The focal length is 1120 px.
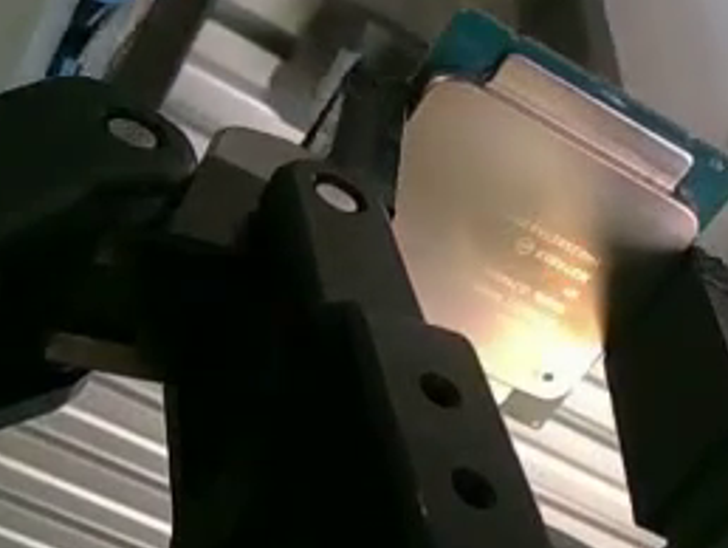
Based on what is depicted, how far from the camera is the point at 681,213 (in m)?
0.141

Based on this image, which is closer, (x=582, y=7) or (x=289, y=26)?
(x=582, y=7)

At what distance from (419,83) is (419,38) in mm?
223

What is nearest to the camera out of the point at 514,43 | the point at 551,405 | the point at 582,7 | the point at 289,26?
the point at 514,43

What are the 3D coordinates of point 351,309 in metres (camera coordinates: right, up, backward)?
(-0.001, -0.003, -0.091)

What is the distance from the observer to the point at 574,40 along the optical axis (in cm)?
30.8

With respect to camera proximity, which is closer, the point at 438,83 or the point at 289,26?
the point at 438,83

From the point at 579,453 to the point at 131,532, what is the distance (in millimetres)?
195

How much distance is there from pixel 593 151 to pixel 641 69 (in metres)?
0.229

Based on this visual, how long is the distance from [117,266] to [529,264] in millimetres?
60

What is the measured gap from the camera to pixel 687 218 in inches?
5.57

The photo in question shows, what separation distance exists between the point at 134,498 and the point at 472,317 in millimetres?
361

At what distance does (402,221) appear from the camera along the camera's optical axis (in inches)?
5.63

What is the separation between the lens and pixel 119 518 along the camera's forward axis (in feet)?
1.604

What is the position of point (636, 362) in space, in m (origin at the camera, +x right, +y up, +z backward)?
(0.036, -0.012, -0.143)

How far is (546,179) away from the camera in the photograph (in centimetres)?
13.9

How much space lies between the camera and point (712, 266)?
5.66 inches

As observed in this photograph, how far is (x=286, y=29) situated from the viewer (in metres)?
0.364

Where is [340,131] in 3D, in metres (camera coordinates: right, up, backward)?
(-0.002, 0.017, -0.130)

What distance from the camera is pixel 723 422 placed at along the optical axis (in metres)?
0.120

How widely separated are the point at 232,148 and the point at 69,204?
0.094 feet

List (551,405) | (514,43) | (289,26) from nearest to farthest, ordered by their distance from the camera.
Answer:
1. (514,43)
2. (551,405)
3. (289,26)
